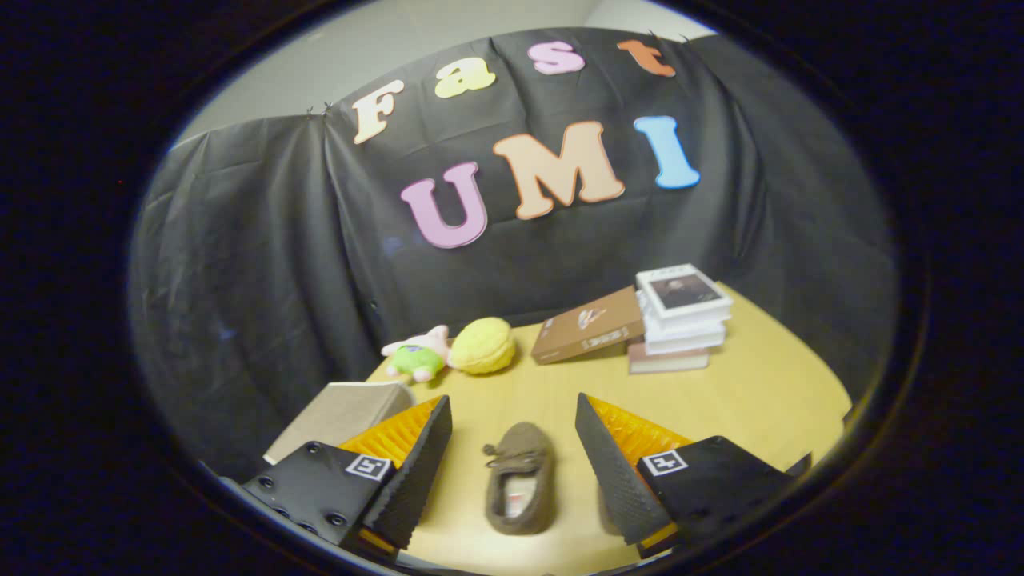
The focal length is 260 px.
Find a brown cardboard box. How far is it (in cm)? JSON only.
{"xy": [602, 322], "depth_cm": 57.2}
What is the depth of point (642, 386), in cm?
44.6
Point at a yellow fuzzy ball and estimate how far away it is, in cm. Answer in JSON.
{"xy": [482, 354], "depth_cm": 58.1}
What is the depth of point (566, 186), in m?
0.734
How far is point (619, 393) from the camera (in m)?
0.450
